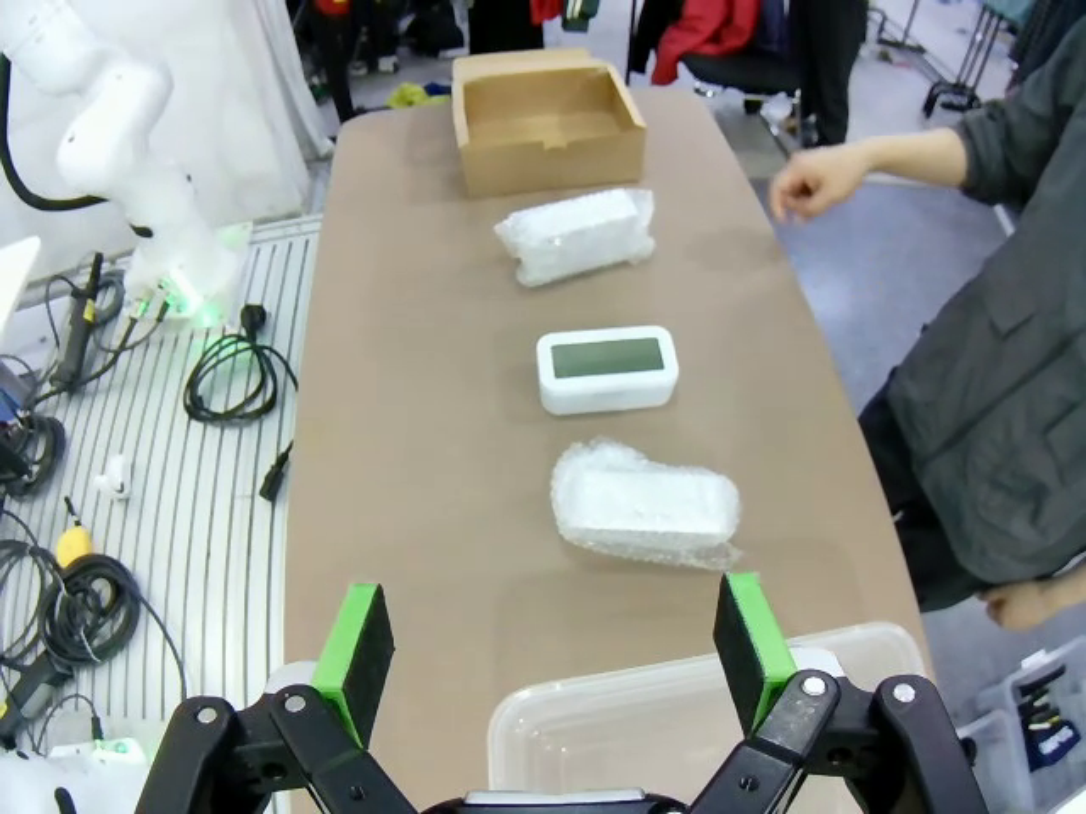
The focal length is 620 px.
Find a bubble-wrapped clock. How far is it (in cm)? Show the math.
Position in the image: (576, 234)
Endpoints: (510, 252), (650, 217)
Size in pixels = sqrt((650 - 510)^2 + (252 - 217)^2) = 144 px
True size ≈ 16.2 cm
Distance from the camera = focal length * true size / size in pixels = 620 * 16.2 / 144 = 69.8 cm
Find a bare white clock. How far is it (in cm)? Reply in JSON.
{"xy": [606, 368], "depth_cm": 59.7}
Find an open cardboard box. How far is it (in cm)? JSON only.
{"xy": [545, 116], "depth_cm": 88.3}
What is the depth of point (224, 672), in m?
0.61
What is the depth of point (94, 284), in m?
0.86
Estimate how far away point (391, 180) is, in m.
0.82
